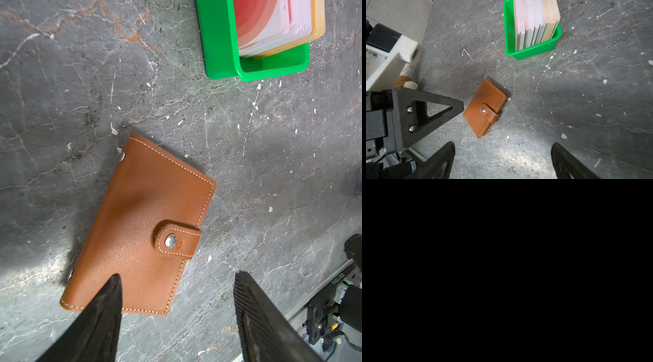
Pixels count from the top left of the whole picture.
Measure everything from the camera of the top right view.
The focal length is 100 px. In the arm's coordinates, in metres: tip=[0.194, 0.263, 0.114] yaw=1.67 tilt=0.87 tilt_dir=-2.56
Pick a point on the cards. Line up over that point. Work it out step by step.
Cards: pixel (535, 23)
Spot straight below the gripper: (530, 133)
Gap right in the image ~ 0.036 m
Gap up in the image ~ 0.164 m
Image right, in the arm's axes = (cos(yaw), sin(yaw)) = (cos(1.67), sin(1.67)) = (-0.099, 0.995)
Image up, in the arm's axes = (-sin(yaw), cos(yaw)) = (-0.995, -0.099)
Move = gap right * image right + gap up * image up = 0.036 * (-0.099, 0.995) + 0.164 * (-0.995, -0.099) = (-0.167, 0.020) m
New position = tip + move = (0.194, 0.263) + (-0.167, 0.020) = (0.027, 0.283) m
Length of the move = sqrt((-0.167)**2 + 0.020**2) = 0.168 m
Lined up before the move (within 0.02 m)? 0.168 >= 0.02, so no
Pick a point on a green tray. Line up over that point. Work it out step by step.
Green tray: pixel (536, 50)
Spot straight below the gripper: (530, 133)
Gap right in the image ~ 0.029 m
Gap up in the image ~ 0.140 m
Image right, in the arm's axes = (cos(yaw), sin(yaw)) = (cos(1.67), sin(1.67)) = (-0.099, 0.995)
Image up, in the arm's axes = (-sin(yaw), cos(yaw)) = (-0.995, -0.099)
Move = gap right * image right + gap up * image up = 0.029 * (-0.099, 0.995) + 0.140 * (-0.995, -0.099) = (-0.142, 0.015) m
New position = tip + move = (0.194, 0.263) + (-0.142, 0.015) = (0.052, 0.278) m
Length of the move = sqrt((-0.142)**2 + 0.015**2) = 0.143 m
Lined up before the move (within 0.02 m)? 0.143 >= 0.02, so no
